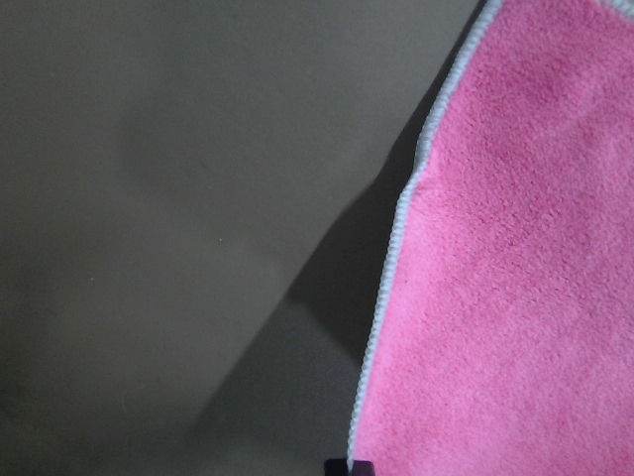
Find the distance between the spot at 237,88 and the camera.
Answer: 21 centimeters
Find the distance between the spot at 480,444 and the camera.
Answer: 23 centimeters
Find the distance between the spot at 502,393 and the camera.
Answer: 23 centimeters
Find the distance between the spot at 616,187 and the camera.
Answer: 21 centimeters
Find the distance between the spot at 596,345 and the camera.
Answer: 22 centimeters
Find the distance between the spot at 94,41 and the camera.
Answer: 21 centimeters
